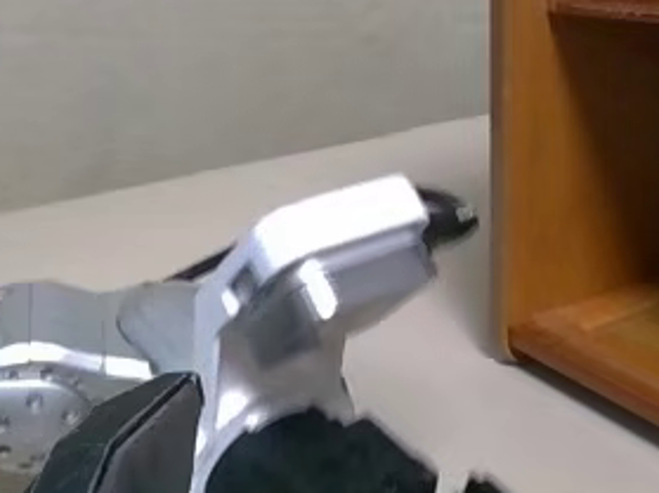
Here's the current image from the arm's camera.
the spot at column 60, row 406 camera depth	10.5 inches
sensor-to-spot at column 24, row 336 distance	10.6 inches
closest between the spot at column 546, row 468 and the spot at column 620, row 305	the spot at column 546, row 468
